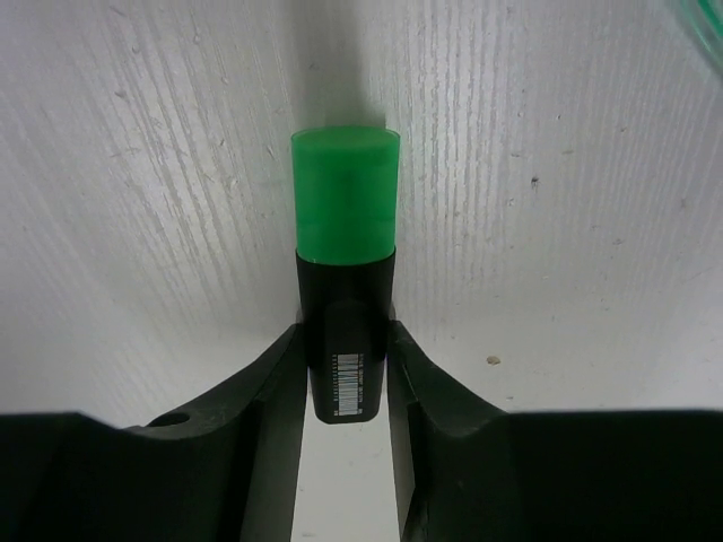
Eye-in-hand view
Can you tell whether the green cap is broader than 1 centimetre?
Yes.
